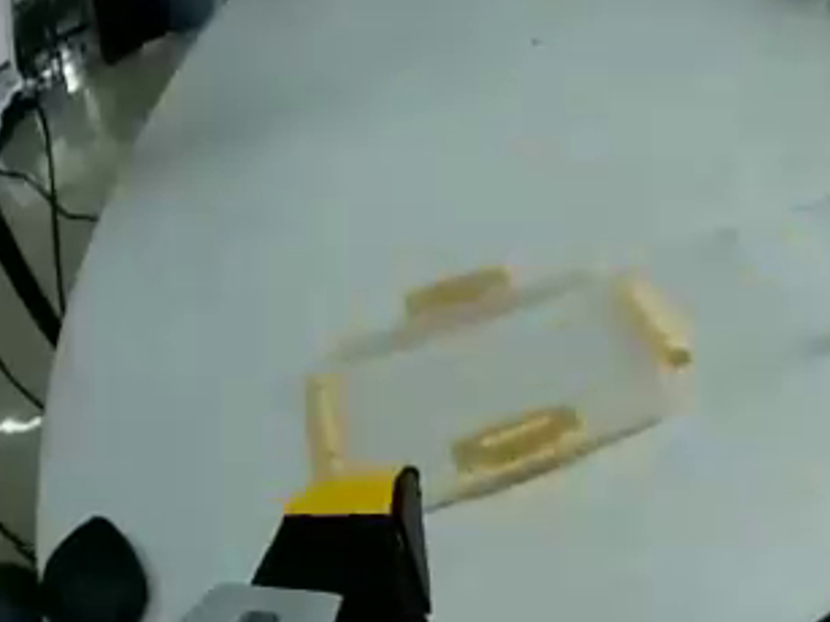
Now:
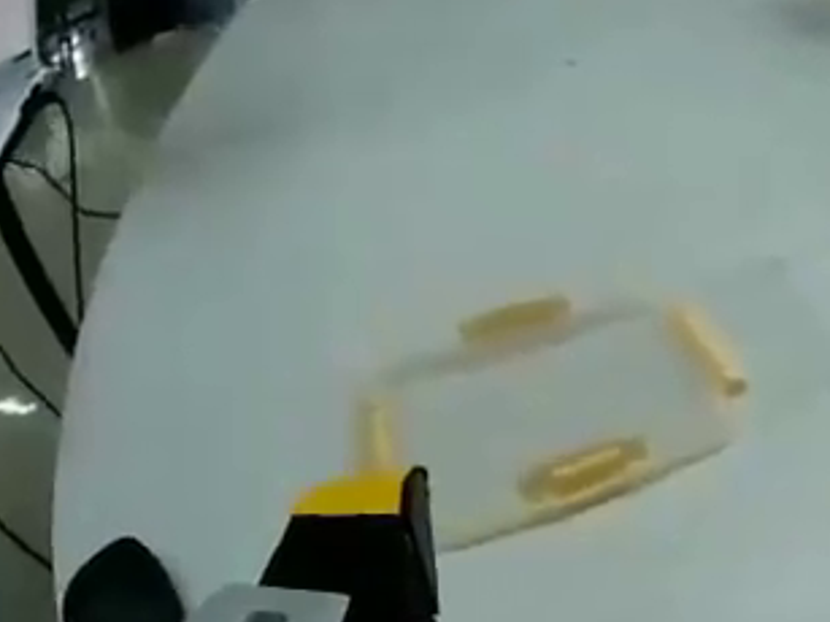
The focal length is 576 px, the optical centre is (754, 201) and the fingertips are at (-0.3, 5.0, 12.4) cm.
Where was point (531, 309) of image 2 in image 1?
[471, 283]
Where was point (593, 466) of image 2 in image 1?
[522, 435]
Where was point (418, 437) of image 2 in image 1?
[362, 413]
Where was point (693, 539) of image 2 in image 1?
[629, 512]
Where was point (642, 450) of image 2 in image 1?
[573, 419]
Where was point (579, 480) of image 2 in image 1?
[511, 449]
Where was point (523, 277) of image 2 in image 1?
[470, 253]
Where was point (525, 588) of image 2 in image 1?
[460, 560]
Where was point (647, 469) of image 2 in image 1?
[582, 440]
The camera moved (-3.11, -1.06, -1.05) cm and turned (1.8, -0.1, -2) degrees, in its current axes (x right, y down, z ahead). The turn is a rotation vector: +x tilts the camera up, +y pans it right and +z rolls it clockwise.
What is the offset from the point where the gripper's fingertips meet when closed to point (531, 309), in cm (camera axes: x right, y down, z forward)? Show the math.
Same point in image 1: (471, 283)
Lens distortion: too large to triangulate
Depth by eye ≈ 28.7 cm
Right of the camera ≈ -11.9 cm
Down from the camera ≈ 5.8 cm
Offset = (right, down, depth) - fingertips = (-11.9, 5.8, 28.7) - (-0.3, 5.0, 12.4) = (-11.6, 0.8, 16.3) cm
If I closed now, would that point be between the fingertips? no
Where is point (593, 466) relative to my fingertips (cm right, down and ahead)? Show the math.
Same point in image 1: (522, 435)
Lens distortion: too large to triangulate
Depth by eye ≈ 22.2 cm
Right of the camera ≈ -6.9 cm
Down from the camera ≈ 11.4 cm
Offset = (right, down, depth) - fingertips = (-6.9, 11.4, 22.2) - (-0.3, 5.0, 12.4) = (-6.6, 6.4, 9.8) cm
If I closed now, would that point be between the fingertips? no
